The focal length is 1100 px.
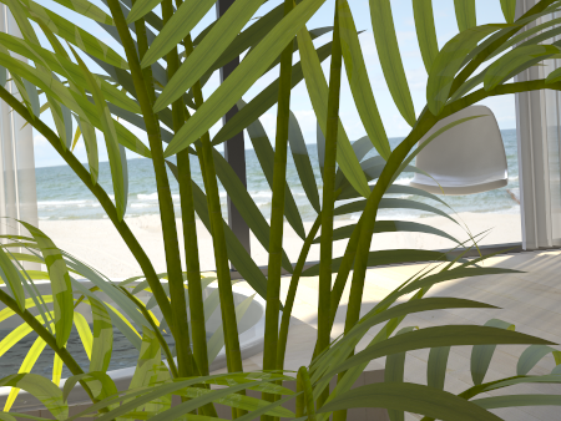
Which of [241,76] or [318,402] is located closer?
[241,76]

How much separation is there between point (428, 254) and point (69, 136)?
0.35 meters

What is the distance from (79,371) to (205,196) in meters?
0.28

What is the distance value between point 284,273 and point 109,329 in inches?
158

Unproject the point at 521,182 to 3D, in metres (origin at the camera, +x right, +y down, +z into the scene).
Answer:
(1.04, -0.12, 4.84)

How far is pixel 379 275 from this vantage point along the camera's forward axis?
14.9 feet

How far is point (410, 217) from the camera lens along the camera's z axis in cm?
1529

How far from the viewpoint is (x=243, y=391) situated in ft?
2.83

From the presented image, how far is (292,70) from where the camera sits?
91cm

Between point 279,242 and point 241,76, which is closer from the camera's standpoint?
point 241,76

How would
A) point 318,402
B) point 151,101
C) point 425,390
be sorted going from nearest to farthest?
point 425,390 → point 151,101 → point 318,402

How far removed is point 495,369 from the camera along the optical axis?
2.94 meters

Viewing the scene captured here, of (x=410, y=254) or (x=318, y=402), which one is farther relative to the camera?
(x=410, y=254)

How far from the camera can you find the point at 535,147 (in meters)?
4.90

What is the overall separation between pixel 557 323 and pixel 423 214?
38.9 feet

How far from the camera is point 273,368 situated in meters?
0.89

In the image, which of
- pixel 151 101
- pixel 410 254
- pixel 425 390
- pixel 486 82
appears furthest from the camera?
pixel 410 254

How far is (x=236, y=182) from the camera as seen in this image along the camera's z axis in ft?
3.31

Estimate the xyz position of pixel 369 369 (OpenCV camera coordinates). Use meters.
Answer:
(0.19, 0.35, 2.47)

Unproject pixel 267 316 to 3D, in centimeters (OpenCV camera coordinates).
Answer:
(-1, 8, 88)

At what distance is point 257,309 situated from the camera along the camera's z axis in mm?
3178

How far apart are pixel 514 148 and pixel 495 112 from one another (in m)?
0.55

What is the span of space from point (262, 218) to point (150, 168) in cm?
1395
